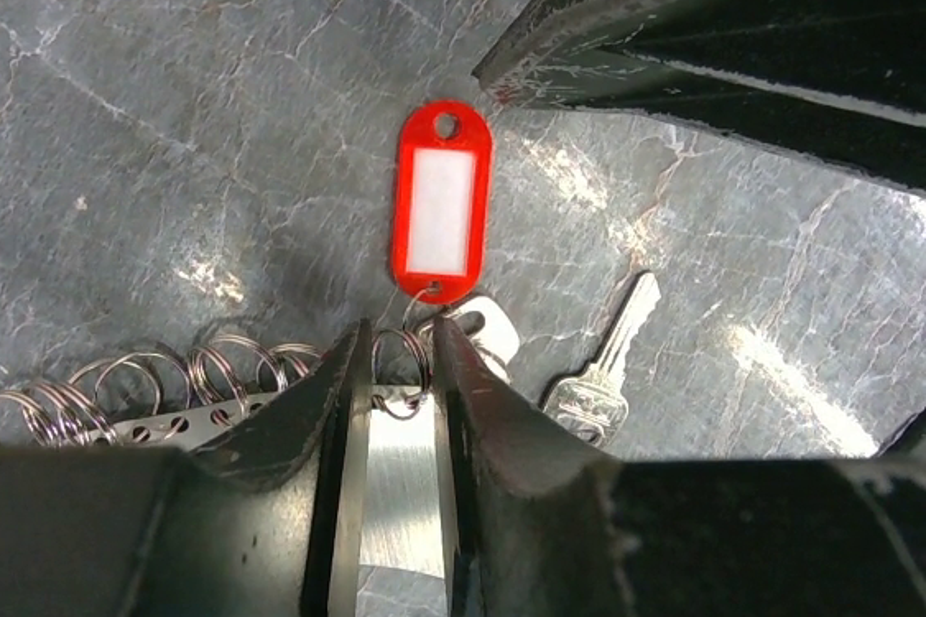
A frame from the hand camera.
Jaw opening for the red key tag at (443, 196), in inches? 0.9in
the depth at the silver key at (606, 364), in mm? Its depth is about 174mm.
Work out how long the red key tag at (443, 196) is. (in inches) Approximately 1.9in.
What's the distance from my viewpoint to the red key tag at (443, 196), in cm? Looks like 15.6cm.
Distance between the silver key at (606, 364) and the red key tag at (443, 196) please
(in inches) approx 2.6in
